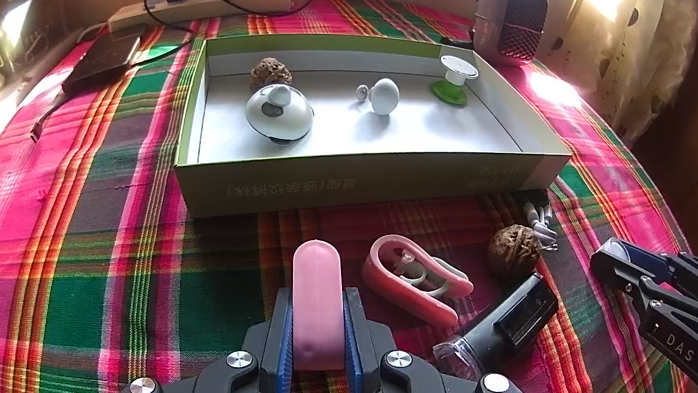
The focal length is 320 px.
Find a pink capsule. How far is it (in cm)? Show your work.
Position in the image: (316, 305)
Opposite edges: (292, 305), (343, 305)
Apparent size = 343 - 292 = 51 px
Actual size: about 1.7 cm
Distance = focal length * actual size / apparent size = 320 * 1.7 / 51 = 10.7 cm
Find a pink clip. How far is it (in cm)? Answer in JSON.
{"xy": [414, 279], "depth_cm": 12.6}
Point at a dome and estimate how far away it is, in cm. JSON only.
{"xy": [279, 113], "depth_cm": 17.7}
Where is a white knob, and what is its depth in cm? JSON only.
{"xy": [383, 95], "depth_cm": 20.0}
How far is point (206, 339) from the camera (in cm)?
11.7
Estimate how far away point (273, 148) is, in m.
0.184
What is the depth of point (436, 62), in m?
0.253
